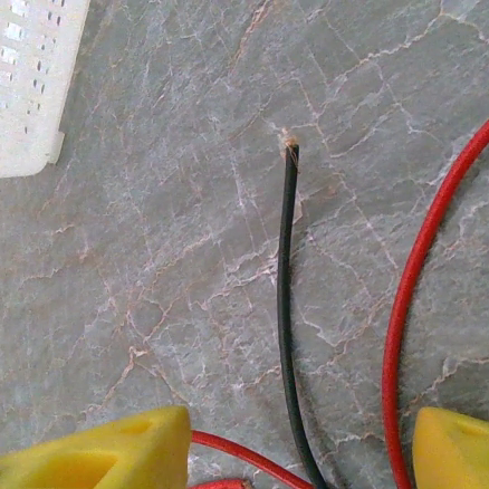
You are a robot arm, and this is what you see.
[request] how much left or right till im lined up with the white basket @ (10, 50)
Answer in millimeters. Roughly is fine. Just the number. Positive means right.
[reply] -132
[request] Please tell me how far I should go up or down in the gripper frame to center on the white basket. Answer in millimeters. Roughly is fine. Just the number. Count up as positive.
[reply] 74
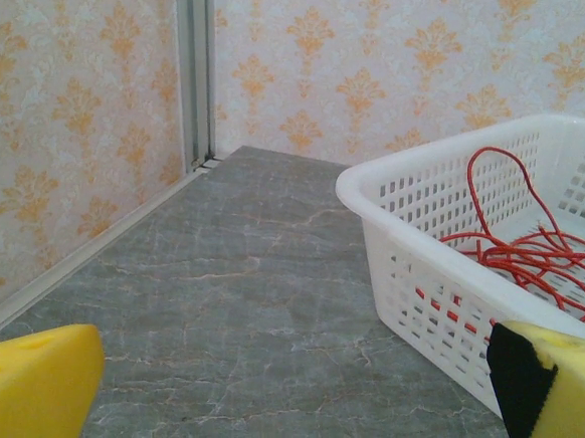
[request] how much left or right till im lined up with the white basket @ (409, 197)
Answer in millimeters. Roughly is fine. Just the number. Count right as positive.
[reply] 87
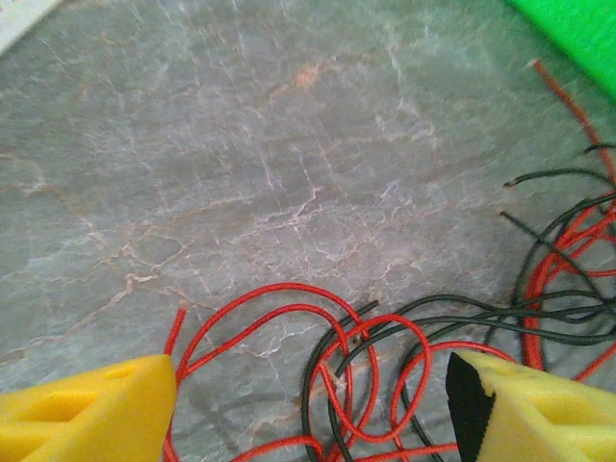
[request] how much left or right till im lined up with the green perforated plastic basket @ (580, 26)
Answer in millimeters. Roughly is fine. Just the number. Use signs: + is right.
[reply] 176
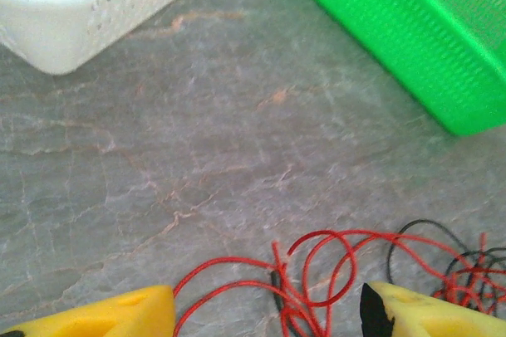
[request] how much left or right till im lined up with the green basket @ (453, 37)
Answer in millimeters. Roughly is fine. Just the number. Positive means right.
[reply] 176
